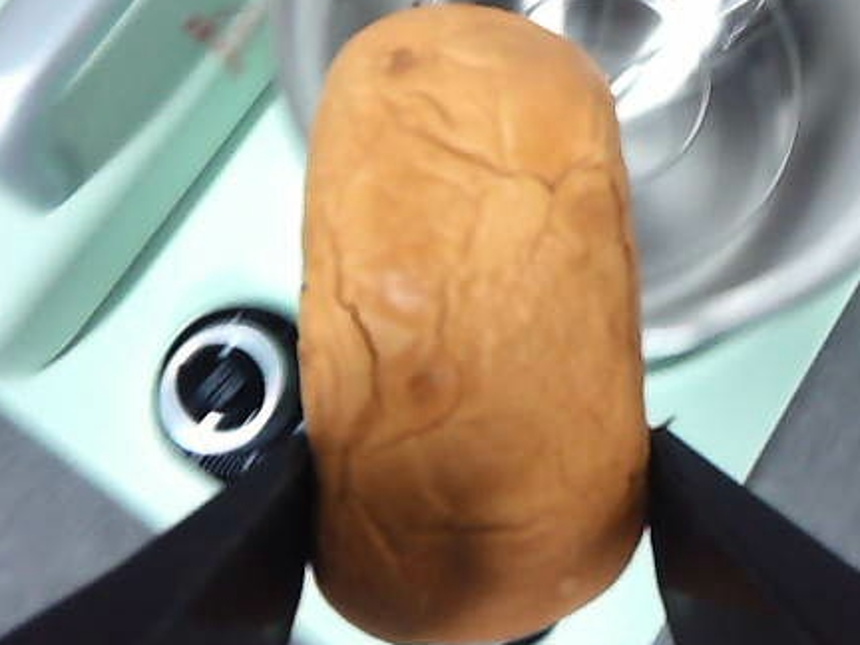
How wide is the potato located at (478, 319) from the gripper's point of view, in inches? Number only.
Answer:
1.7
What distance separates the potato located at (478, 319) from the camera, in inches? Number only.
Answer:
4.2
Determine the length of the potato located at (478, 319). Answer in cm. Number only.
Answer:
8.4
